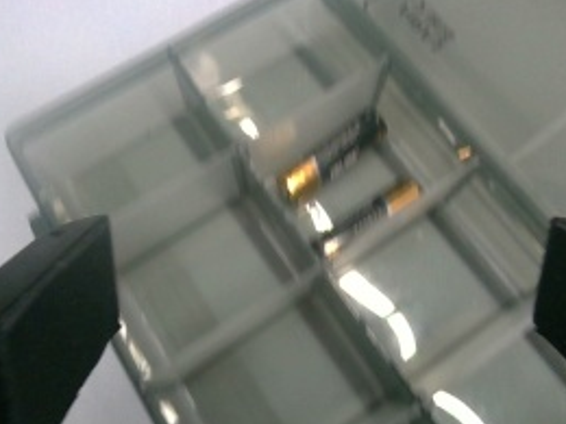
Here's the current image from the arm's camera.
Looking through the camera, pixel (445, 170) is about 197 millimeters away.
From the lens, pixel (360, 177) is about 196 millimeters away.
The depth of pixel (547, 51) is 214 millimeters.
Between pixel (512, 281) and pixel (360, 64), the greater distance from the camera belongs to pixel (360, 64).
